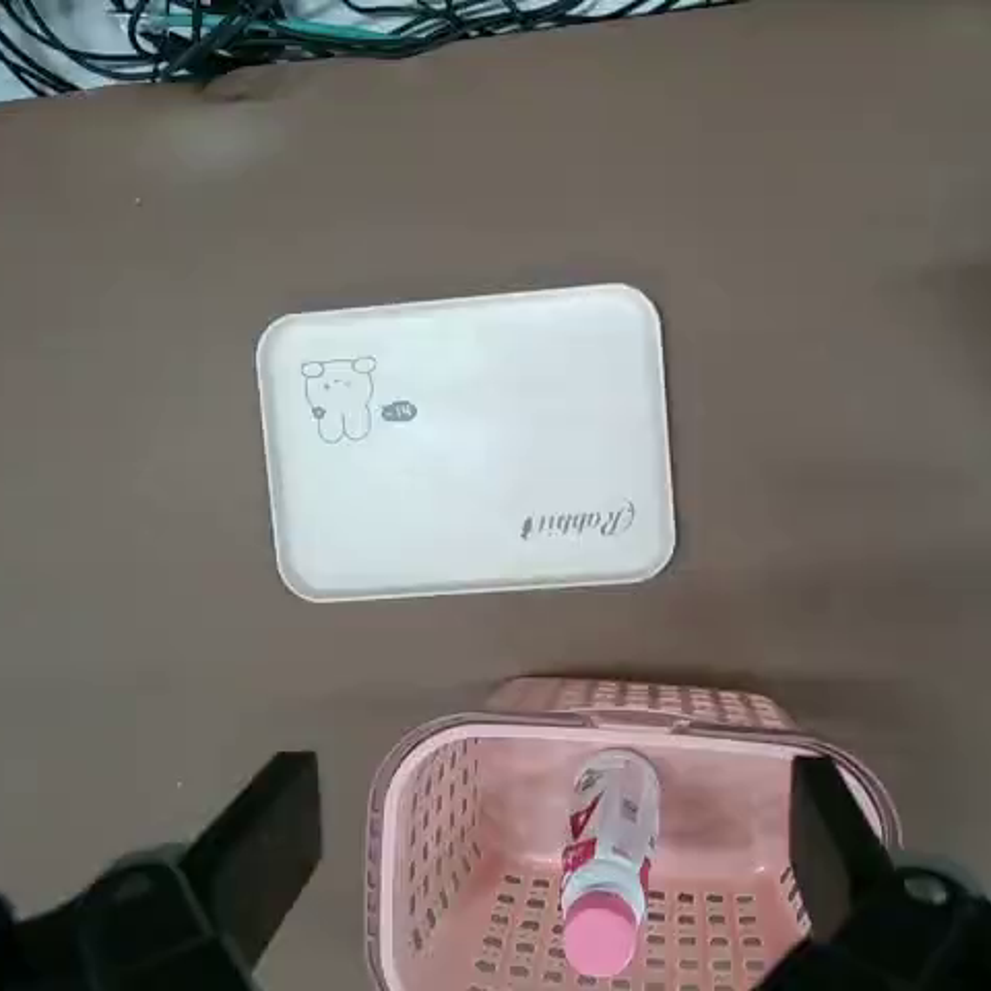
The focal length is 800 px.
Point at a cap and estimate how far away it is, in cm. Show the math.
Location: (601, 928)
Endpoints: (564, 935), (636, 935)
Size in the image = 636 - 564 = 72 px
Physical size ~ 3.8 cm
Depth = focal length * physical size / size in the image = 800 * 3.8 / 72 = 42.2 cm
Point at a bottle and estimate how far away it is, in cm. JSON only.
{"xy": [614, 795], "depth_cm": 52.7}
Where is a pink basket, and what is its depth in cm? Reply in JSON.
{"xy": [467, 800], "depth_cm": 59.2}
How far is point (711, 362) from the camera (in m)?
0.597
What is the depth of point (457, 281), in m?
0.606
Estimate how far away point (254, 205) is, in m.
0.613
